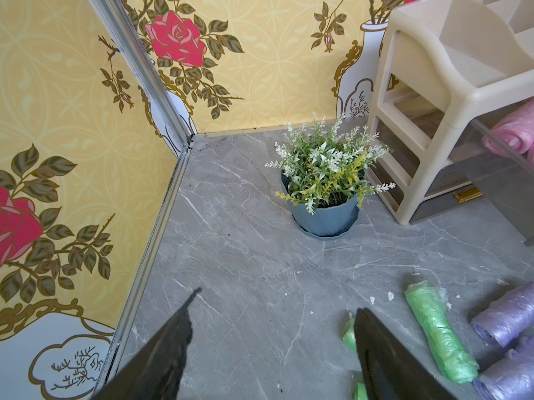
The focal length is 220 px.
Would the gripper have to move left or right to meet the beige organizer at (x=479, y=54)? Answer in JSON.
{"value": "right"}
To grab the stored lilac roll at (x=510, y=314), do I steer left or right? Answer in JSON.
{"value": "right"}
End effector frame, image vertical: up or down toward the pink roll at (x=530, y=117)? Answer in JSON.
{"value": "up"}
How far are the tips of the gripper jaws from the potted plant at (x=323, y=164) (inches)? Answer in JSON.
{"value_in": 9.0}
